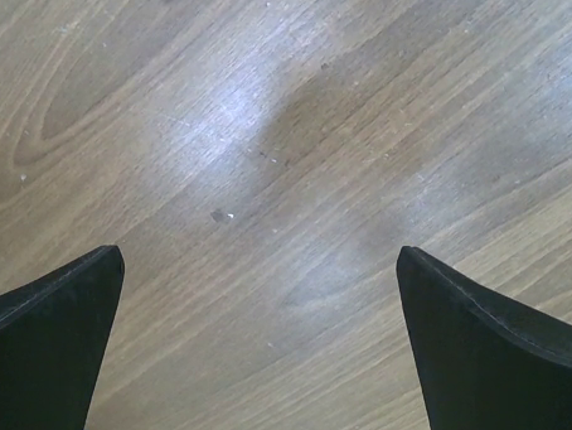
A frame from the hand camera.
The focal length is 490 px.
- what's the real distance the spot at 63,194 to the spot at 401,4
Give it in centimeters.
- ~19.0 centimeters
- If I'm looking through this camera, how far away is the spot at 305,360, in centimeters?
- 26.9 centimeters, roughly.
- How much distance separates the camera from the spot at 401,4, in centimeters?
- Looks like 20.1 centimeters.
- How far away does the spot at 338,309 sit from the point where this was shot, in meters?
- Depth: 0.255 meters.
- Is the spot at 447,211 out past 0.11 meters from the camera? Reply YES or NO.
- YES.
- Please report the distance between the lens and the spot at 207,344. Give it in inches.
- I'd estimate 10.9 inches.
